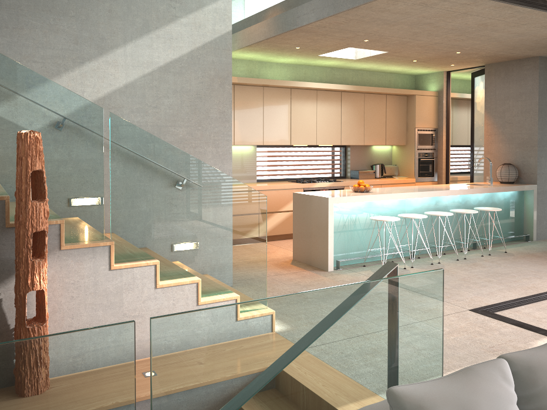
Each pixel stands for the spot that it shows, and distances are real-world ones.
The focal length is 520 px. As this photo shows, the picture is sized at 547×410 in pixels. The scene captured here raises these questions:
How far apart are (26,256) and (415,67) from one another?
792 centimetres

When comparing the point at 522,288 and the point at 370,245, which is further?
the point at 370,245

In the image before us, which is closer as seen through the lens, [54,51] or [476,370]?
[476,370]

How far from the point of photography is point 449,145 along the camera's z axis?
9969 millimetres

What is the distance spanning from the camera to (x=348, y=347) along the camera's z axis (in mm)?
2106

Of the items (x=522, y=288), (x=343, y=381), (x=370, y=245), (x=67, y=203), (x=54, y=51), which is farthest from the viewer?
(x=370, y=245)

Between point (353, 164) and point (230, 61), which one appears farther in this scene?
point (353, 164)

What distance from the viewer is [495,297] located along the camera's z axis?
17.5 feet

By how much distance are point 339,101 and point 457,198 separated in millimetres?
2669

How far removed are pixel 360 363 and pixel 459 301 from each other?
341 centimetres

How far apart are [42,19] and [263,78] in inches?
181

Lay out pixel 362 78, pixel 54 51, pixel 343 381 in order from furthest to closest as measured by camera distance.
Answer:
pixel 362 78, pixel 54 51, pixel 343 381

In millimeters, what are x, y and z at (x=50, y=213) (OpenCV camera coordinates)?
(-1491, 54, 3470)

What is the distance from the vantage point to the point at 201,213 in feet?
13.2

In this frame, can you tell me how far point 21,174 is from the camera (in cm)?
313

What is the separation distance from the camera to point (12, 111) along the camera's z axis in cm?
328

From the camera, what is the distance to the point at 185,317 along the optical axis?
174 centimetres

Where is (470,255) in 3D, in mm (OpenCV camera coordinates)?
(2743, 694, 7312)

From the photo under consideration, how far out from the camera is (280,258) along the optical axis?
711 centimetres

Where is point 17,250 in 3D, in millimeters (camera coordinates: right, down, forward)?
(-1552, 272, 3167)

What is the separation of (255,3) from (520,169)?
5.11m

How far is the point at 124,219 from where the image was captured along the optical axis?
373 cm

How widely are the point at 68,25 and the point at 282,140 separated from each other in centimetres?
443
